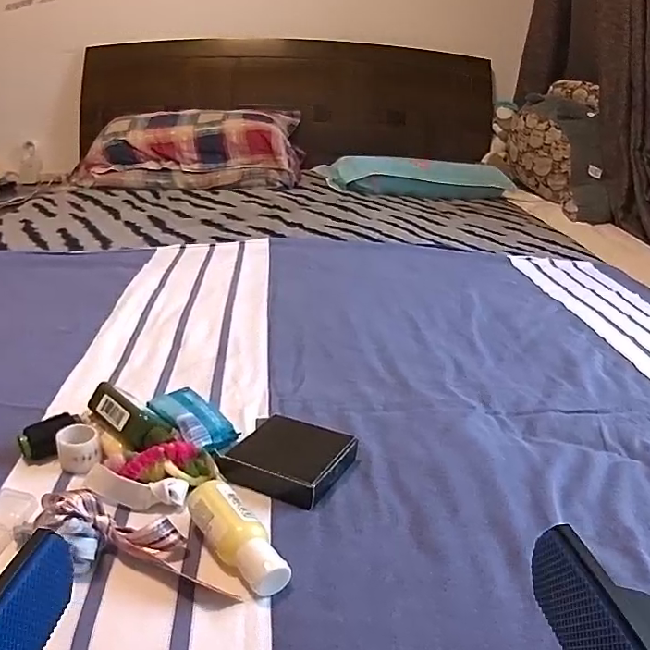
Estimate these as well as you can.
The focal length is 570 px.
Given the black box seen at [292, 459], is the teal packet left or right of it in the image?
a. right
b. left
b
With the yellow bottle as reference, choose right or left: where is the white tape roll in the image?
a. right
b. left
b
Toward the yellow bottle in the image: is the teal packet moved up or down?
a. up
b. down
b
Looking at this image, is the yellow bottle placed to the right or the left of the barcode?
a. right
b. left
a
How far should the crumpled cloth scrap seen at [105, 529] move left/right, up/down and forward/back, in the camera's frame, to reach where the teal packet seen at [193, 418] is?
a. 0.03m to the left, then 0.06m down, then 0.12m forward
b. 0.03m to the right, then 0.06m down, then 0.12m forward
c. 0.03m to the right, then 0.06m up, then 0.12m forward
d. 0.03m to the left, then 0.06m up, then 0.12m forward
c
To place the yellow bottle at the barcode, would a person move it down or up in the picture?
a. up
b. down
a
